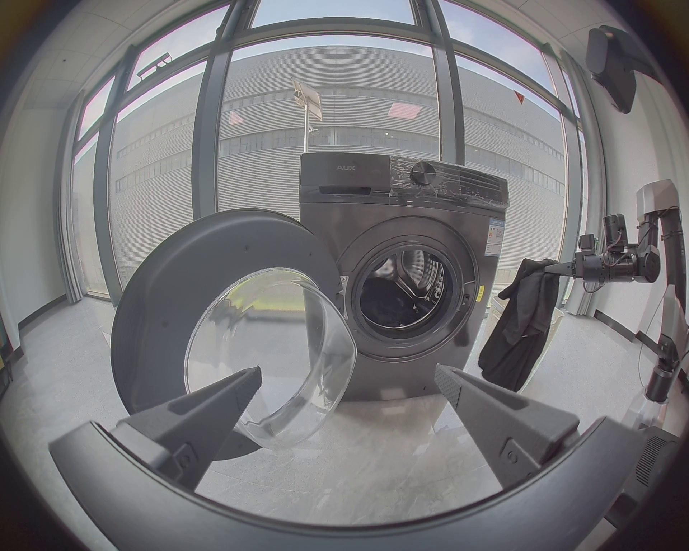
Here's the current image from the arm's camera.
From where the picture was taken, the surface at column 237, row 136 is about 90.4 centimetres away.
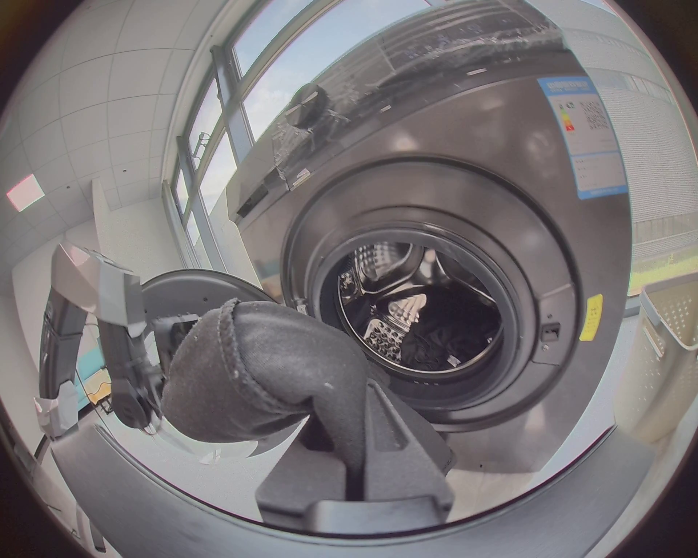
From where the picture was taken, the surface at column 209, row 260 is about 220.9 centimetres away.
